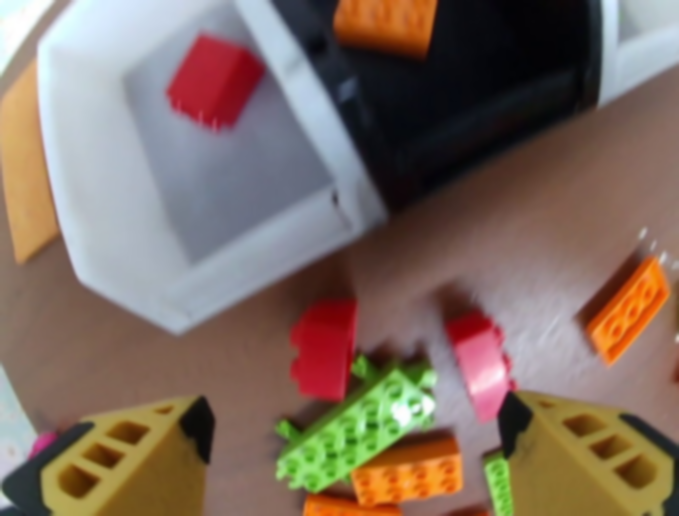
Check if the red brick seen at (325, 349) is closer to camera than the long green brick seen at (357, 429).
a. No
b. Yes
b
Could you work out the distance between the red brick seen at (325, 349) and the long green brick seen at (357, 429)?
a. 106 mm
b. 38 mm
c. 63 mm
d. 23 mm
c
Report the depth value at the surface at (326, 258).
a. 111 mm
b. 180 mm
b
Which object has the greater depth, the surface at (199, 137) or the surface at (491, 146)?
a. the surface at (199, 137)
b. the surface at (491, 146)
a
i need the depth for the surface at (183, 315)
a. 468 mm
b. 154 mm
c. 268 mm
b
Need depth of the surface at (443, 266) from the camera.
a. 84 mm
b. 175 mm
b
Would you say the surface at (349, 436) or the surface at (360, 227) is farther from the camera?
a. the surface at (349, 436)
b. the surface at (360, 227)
a
